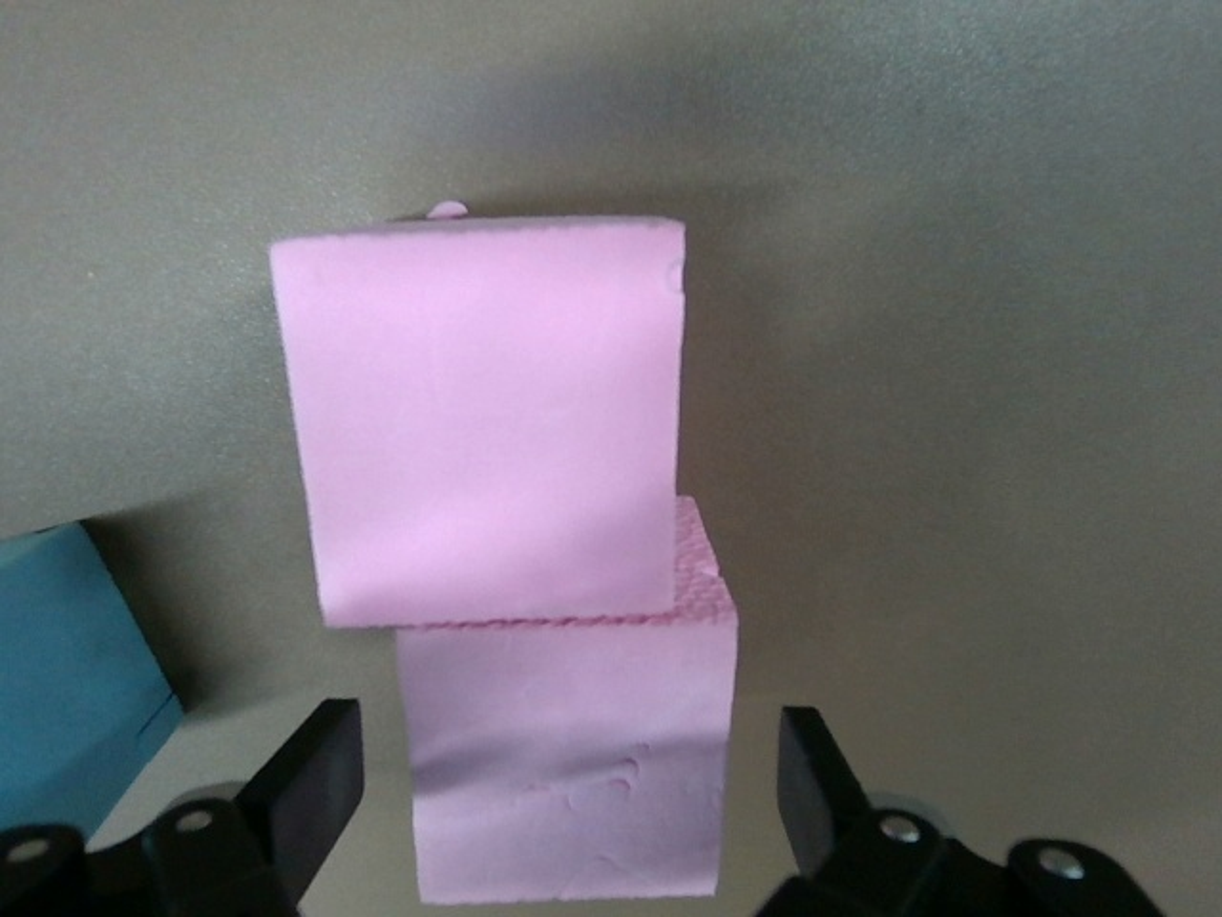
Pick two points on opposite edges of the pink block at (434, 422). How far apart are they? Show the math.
Real size ≈ 5.9 cm
Endpoints: (296, 429), (676, 411)
Apparent size = √((676 - 296)² + (429 - 411)²) = 380 px
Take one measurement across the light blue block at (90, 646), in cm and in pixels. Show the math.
Real size ≈ 6.6 cm
Endpoints: (90, 541), (90, 833)
Apparent size = 833 - 541 = 292 px
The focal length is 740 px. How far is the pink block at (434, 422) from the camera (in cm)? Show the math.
Depth = focal length · real size / apparent size = 740 · 5.9 / 380 = 11.5 cm
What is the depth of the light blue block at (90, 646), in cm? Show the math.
Depth = focal length · real size / apparent size = 740 · 6.6 / 292 = 16.7 cm
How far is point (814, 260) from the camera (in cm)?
16.7
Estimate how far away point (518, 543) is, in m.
0.121
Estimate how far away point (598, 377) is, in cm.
11.3
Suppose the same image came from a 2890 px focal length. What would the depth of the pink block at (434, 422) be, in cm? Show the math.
Depth = focal length · real size / apparent size = 2890 · 5.9 / 380 = 44.9 cm
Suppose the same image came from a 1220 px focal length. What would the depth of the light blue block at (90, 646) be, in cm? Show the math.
Depth = focal length · real size / apparent size = 1220 · 6.6 / 292 = 27.6 cm
